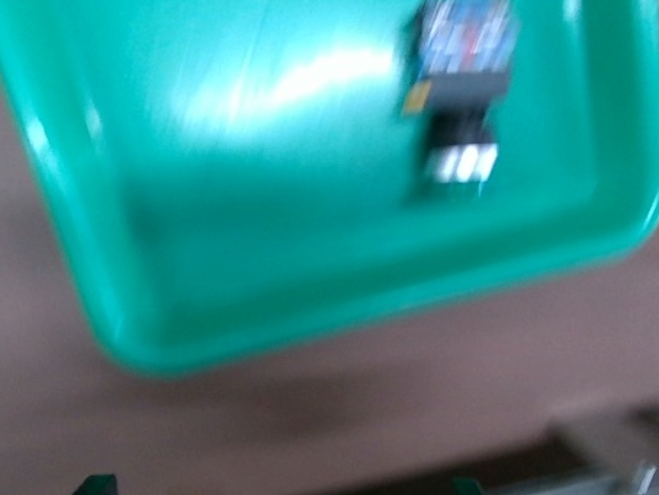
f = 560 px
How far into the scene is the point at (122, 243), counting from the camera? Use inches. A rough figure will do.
10 inches.
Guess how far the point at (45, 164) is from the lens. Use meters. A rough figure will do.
0.22 meters.
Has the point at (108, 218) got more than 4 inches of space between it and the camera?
Yes.
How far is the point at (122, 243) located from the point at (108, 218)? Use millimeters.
12 millimeters.
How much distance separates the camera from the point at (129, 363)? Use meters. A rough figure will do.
0.23 meters.
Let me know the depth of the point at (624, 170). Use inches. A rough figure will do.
10 inches.
